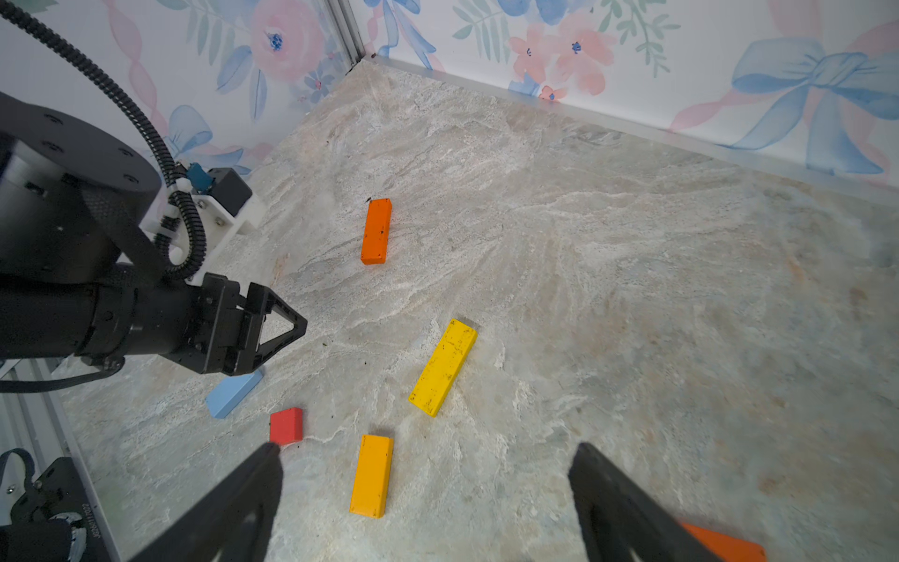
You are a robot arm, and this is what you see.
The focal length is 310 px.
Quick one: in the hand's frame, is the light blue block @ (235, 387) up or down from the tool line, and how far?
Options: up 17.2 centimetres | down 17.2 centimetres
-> down 17.2 centimetres
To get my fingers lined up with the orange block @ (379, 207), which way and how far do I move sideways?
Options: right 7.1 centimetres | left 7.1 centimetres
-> left 7.1 centimetres
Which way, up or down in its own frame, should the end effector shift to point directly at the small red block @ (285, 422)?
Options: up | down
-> down
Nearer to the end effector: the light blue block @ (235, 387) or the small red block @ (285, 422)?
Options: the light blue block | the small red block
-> the small red block
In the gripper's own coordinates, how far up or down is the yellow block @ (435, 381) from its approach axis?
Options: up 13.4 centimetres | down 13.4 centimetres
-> down 13.4 centimetres
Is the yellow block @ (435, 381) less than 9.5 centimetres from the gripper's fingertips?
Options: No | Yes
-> No
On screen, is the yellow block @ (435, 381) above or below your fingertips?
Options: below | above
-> above
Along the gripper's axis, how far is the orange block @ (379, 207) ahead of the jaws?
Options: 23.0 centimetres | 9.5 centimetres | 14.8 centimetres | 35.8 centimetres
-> 35.8 centimetres
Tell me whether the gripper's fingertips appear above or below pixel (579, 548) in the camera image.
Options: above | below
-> above
